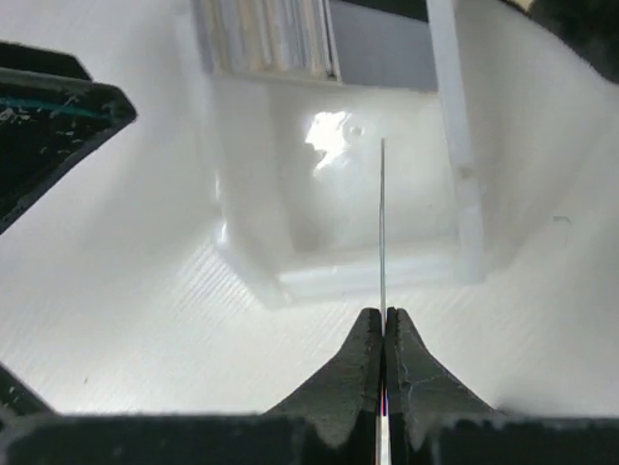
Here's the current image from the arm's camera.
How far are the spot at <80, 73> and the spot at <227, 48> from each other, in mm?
59 millimeters

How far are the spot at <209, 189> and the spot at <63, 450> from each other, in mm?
306 millimeters

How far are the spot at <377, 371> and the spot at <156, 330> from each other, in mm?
282 millimeters

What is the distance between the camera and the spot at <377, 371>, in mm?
Maybe 96 millimeters.

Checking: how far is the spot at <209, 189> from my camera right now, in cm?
It's roughly 33.6 centimeters from the lens.

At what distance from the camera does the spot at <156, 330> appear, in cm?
It's 35.4 centimeters away.

